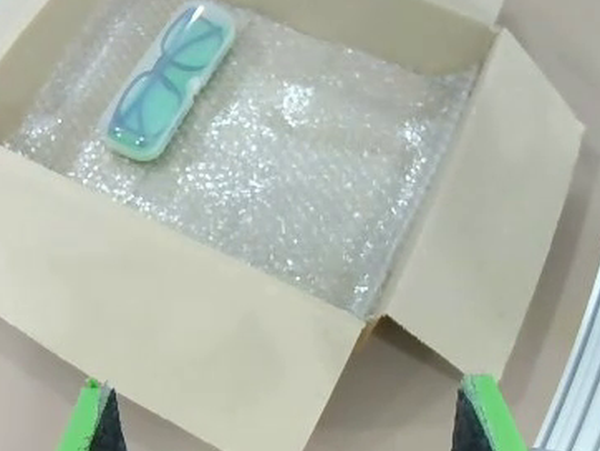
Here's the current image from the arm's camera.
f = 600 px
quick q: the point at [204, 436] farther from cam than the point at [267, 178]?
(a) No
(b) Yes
(a)
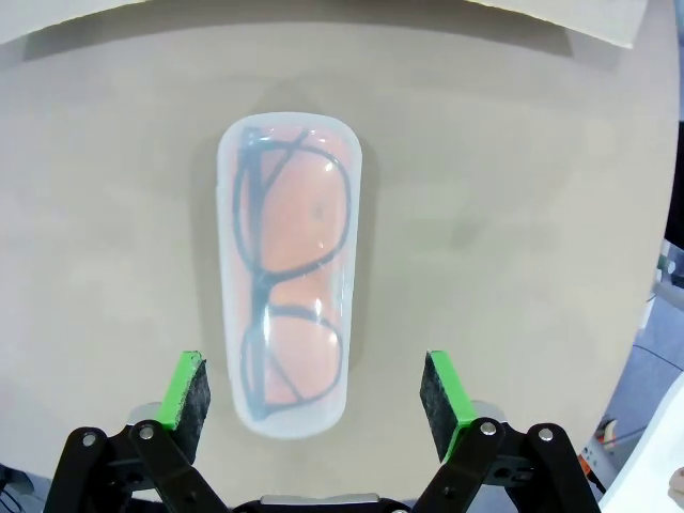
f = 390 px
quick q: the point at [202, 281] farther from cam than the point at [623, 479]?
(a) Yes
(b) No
(b)
